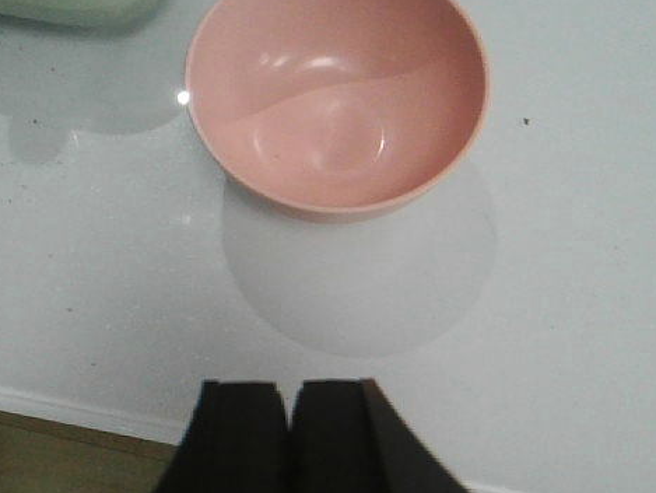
Is the spot at pixel x=646, y=483 more distant from the camera than 60 cm? Return a boolean.
Answer:
False
Is the empty pink bowl seen at x=337, y=83 more distant from the camera than 60 cm? Return a boolean.
Answer:
False
Is the spot at pixel x=25, y=297 more distant from the camera than 10 cm? Return a boolean.
Answer:
True
Is the spot at pixel x=585, y=63 more distant from the camera than 20 cm? Return a boolean.
Answer:
True
Is the spot at pixel x=560, y=76 more distant from the camera than 93 cm? Return a boolean.
Answer:
False
